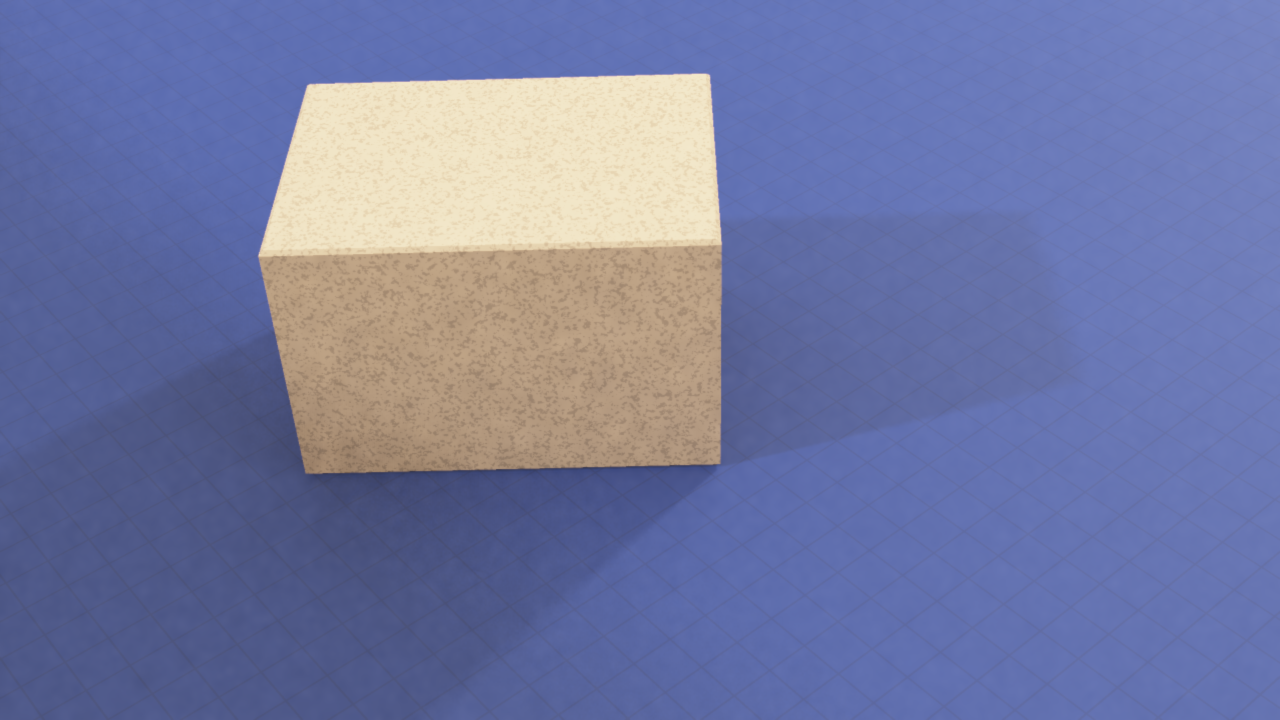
[request] Is the box @ (500,274) less than 60 cm away from where the picture was taken?
[reply] Yes.
[request] camera to point (1142,473) distance pls
(Unit: cm)
[reply] 33.2 cm.
[request] From this vantage point, how far off is point (617,371) in cm?
[reply] 32.0 cm.
[request] How far is point (519,88) from where the picture was taken in cm?
[reply] 34.3 cm.
[request] So how far away from us is point (275,623) in this picture in cm?
[reply] 30.8 cm.
[request] Give the depth of point (667,261) relative to the camera. (Unit: cm)
[reply] 30.3 cm.
